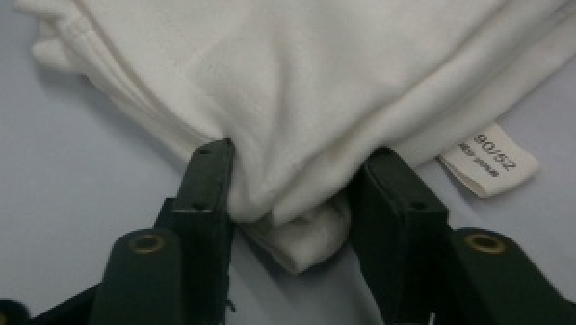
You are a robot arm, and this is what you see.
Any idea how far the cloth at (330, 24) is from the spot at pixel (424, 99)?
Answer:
Looks like 28 mm.
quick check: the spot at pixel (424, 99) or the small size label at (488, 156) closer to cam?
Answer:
It's the spot at pixel (424, 99).
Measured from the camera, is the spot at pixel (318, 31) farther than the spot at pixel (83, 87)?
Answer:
Nope
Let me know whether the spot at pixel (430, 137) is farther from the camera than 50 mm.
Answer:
Yep
